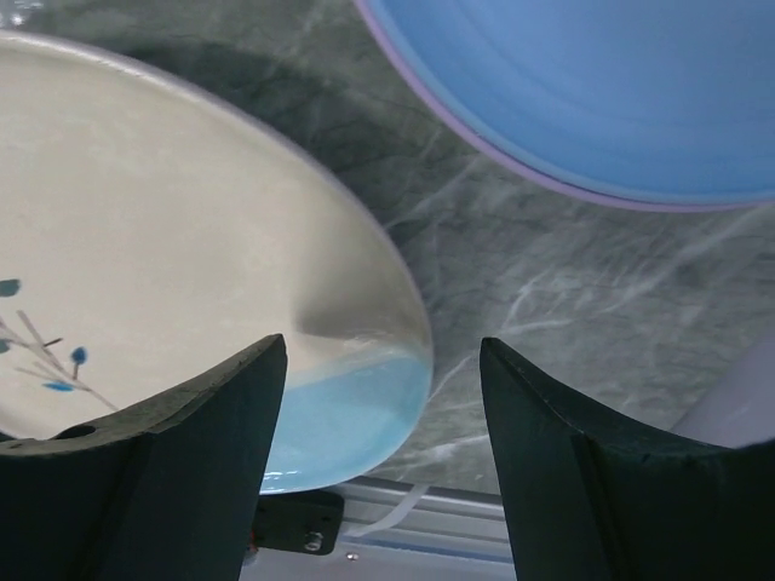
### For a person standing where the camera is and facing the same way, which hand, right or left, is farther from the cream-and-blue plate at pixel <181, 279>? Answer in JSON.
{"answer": "right"}

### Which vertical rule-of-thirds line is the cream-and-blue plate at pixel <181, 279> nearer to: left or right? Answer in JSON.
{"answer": "left"}

